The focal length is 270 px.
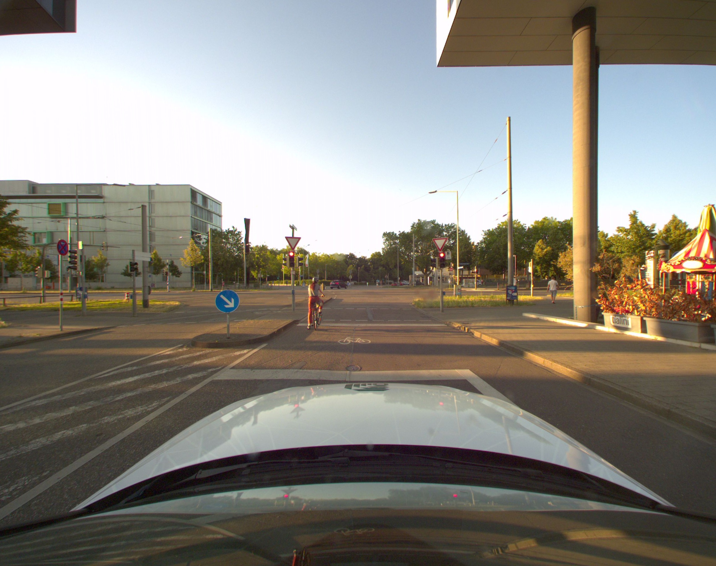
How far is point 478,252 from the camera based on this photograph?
71111mm

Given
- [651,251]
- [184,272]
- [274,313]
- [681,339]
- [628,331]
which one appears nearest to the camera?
[681,339]

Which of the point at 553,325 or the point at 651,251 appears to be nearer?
the point at 553,325

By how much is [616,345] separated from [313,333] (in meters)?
7.44

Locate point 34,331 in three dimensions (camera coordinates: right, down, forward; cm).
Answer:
(-1150, 174, 936)

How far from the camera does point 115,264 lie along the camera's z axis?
68490 mm

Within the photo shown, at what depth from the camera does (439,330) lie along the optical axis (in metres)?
8.75

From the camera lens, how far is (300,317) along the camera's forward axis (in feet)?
39.2

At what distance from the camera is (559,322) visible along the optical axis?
30.4 ft

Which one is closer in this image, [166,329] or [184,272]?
[166,329]

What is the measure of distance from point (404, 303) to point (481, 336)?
1252 centimetres

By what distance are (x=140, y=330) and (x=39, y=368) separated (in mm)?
4988

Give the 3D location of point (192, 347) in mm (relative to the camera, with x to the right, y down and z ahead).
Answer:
(-4163, 1595, 6549)

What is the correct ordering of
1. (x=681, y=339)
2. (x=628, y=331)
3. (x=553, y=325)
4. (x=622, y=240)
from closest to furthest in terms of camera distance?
(x=681, y=339), (x=628, y=331), (x=553, y=325), (x=622, y=240)

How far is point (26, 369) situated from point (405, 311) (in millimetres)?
13089

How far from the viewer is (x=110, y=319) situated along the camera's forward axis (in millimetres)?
13145

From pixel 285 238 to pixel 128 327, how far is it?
295 inches

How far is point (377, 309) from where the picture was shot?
15.5 metres

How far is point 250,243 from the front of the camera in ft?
248

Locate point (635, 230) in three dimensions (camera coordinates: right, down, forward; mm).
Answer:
(22112, -4059, 21726)

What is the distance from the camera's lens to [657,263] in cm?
797

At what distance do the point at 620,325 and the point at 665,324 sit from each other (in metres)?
1.14

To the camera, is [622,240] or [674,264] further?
[622,240]
